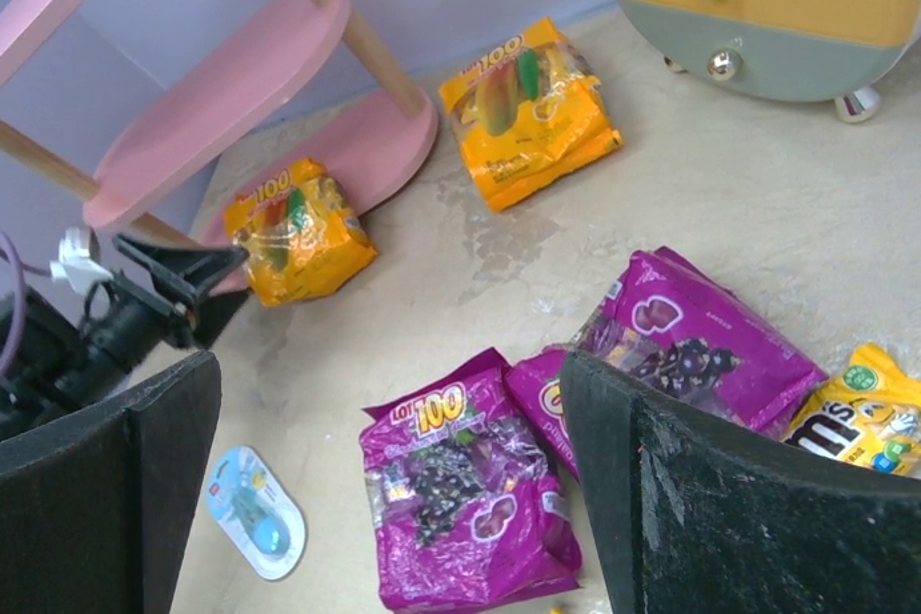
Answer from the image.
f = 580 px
Question: From this photo, how wide is the yellow pack at x=292, y=224 in millimeters?
Answer: 133 mm

Question: how wide would u say the large orange-yellow candy bag at x=532, y=128 is
Give it in millimeters.
Answer: 131 mm

Question: How far away from the viewer does the purple bag at x=477, y=546 sit in millimeters?
Answer: 386 mm

Question: From the camera's point of view, which is nearer: the yellow pack at x=292, y=224 or the large orange-yellow candy bag at x=532, y=128?
Answer: the large orange-yellow candy bag

Question: how far apart the large orange-yellow candy bag at x=532, y=128 and the yellow pack at x=292, y=224
Give it in millimeters.
Answer: 261 mm

